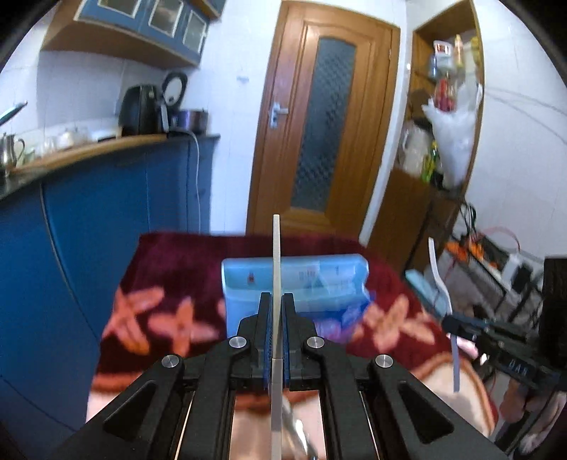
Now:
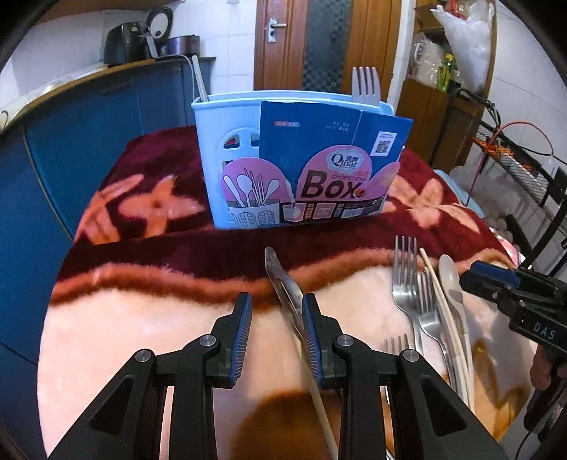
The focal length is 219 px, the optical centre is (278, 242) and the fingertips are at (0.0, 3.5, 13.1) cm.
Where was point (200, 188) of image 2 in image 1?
[215, 317]
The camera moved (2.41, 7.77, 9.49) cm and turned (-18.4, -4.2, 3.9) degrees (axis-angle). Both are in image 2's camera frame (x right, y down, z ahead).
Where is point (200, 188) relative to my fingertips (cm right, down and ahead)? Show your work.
Same point in image 1: (215, 317)
Lens distortion: too large to triangulate
Depth ≈ 23.5 cm
Right of the camera ≈ -9.0 cm
Down from the camera ≈ -6.1 cm
From the fingertips = (right, down, depth) - fingertips = (-9.0, -6.1, 23.5) - (0.0, 3.5, 13.1) = (-9.0, -9.6, 10.4) cm
Between the fingers? no
